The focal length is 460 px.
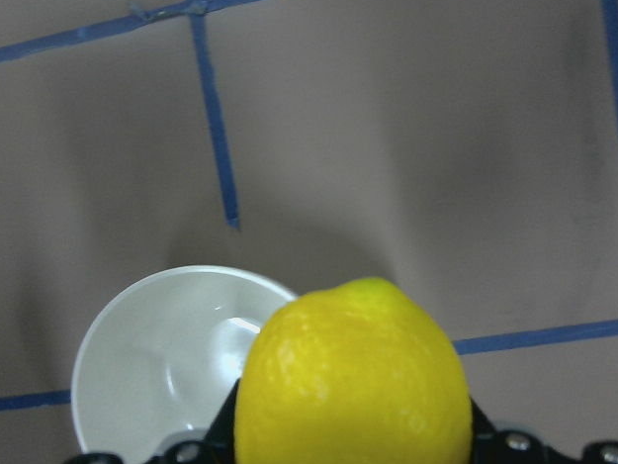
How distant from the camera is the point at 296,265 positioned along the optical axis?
28.9 centimetres

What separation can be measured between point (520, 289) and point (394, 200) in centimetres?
9.3

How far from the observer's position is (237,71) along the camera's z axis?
283 millimetres

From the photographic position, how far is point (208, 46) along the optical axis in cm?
28.3

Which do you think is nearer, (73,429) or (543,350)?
(543,350)

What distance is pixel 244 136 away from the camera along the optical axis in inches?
11.25

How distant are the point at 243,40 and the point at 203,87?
0.038 metres

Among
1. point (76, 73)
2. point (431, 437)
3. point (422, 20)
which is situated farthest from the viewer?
point (76, 73)

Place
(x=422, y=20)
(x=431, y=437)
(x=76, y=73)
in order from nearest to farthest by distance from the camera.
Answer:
1. (x=431, y=437)
2. (x=422, y=20)
3. (x=76, y=73)

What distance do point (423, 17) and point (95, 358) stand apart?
0.893ft

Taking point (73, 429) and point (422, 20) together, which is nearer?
point (422, 20)

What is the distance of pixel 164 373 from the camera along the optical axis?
28.7cm

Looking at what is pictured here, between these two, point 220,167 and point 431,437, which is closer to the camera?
point 431,437

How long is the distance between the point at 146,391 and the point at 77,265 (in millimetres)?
96

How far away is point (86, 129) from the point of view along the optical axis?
0.296 m

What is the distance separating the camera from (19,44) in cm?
29.5

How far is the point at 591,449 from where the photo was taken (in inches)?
4.11

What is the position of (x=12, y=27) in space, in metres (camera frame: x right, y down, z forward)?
(-0.192, -0.133, 0.295)

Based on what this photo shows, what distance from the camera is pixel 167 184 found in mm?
293

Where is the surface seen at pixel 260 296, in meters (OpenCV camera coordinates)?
(-0.029, 0.039, 0.280)

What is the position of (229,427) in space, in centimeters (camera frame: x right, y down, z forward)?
(-2.1, 5.2, 12.3)

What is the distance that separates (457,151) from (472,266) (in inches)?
2.74

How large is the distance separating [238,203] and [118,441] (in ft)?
0.505
